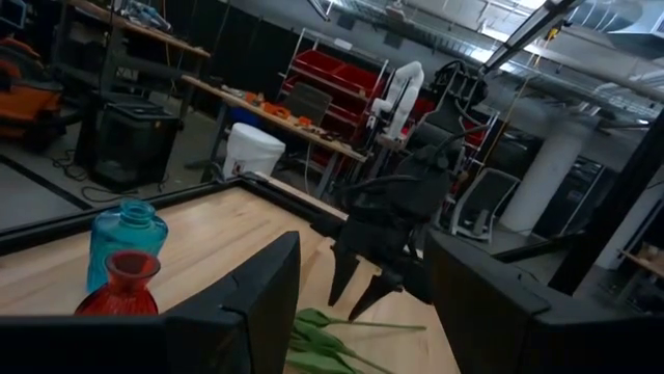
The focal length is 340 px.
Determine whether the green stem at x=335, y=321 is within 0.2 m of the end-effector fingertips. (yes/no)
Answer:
No.
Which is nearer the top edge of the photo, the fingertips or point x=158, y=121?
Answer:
Point x=158, y=121.
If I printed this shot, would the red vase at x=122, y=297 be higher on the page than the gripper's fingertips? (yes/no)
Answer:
No.
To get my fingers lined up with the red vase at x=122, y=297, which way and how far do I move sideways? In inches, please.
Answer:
6.7 in to the left.
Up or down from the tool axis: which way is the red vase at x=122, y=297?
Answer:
Down.
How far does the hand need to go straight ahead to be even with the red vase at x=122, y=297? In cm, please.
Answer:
11.2 cm.
